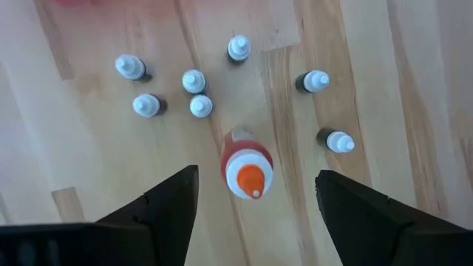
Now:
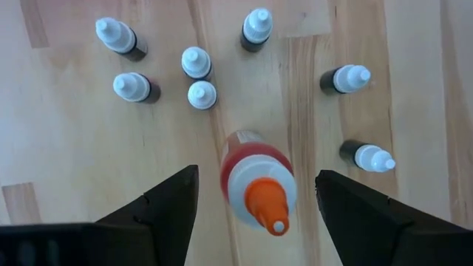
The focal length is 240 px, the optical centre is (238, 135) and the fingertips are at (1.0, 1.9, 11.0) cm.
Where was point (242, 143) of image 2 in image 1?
[234, 141]
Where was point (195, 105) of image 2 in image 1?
[196, 115]
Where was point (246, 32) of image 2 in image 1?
[230, 53]
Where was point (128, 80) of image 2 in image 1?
[145, 102]
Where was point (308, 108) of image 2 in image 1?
[288, 106]
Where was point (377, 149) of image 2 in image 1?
[342, 134]
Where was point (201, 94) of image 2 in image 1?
[200, 107]
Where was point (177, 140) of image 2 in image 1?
[185, 143]
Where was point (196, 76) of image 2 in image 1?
[195, 91]
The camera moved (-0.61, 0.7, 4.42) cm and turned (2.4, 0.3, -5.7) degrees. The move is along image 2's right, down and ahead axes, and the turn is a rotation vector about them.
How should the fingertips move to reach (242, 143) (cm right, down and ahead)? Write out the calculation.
Same point in image 1: (234, 141)
Lens distortion: small
Without the rotation = (234, 141) rotated by (-2.4, -0.3, 5.7) degrees = (232, 151)
Disparity in x = 232 - 242 = -10 px
Pixels from centre = 232 - 238 = -6 px
Depth = (focal length * move right - pixels from centre * move ahead) / disparity = (240 * (-0.61) - (-6) * 4.42) / (-10) = (-146.4 - (-26.52)) / (-10) = -119.88 / (-10) = 12.0 cm
Right of the camera = (x - centre x) * depth / focal length = (242 - 238) * 12.0 / 240 = 0.2 cm
Down from the camera = (y - centre y) * depth / focal length = (143 - 135) * 12.0 / 240 = 0.4 cm
From the fingertips = (right, down, depth) - fingertips = (0.2, 0.4, 12.0) - (1.0, 1.9, 11.0) = (-0.8, -1.5, 1.0) cm
Between the fingers? maybe
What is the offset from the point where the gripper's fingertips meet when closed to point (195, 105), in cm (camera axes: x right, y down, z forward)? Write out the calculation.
Same point in image 1: (196, 115)
Lens distortion: small
Without the rotation = (196, 115) rotated by (-2.4, -0.3, 5.7) degrees = (197, 121)
Disparity in y = 121 - 105 = 16 px
Pixels from centre = 121 - 135 = -14 px
Depth = (focal length * move down - pixels from centre * move ahead) / disparity = (240 * 0.7 - (-14) * 4.42) / 16 = (168 - (-61.88)) / 16 = 229.88 / 16 = 14.4 cm
Right of the camera = (x - centre x) * depth / focal length = (195 - 238) * 14.4 / 240 = -2.6 cm
Down from the camera = (y - centre y) * depth / focal length = (105 - 135) * 14.4 / 240 = -1.8 cm
From the fingertips = (right, down, depth) - fingertips = (-2.6, -1.8, 14.4) - (1.0, 1.9, 11.0) = (-3.6, -3.7, 3.4) cm
Between the fingers? no
